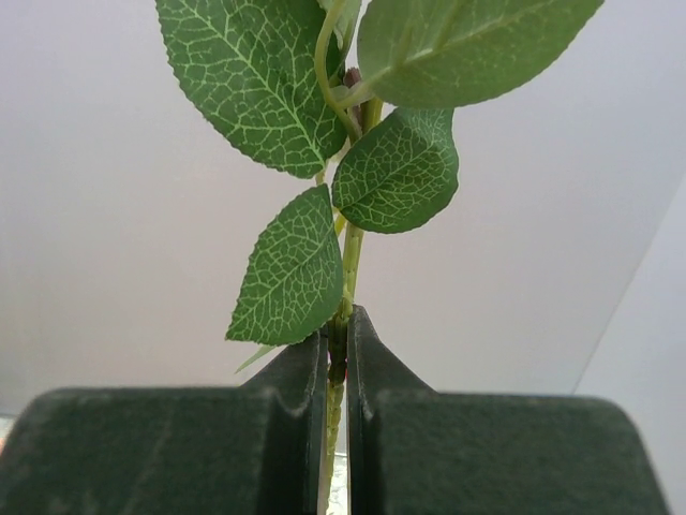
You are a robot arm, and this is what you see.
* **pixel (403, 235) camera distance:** 53.4 cm
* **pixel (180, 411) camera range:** 3.3 cm
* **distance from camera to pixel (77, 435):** 3.2 cm
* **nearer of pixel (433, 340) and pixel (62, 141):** pixel (62, 141)
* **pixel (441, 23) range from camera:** 8.0 cm
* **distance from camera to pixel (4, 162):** 50.7 cm
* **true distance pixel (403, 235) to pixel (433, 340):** 16.4 cm
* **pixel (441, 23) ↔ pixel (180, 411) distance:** 8.0 cm
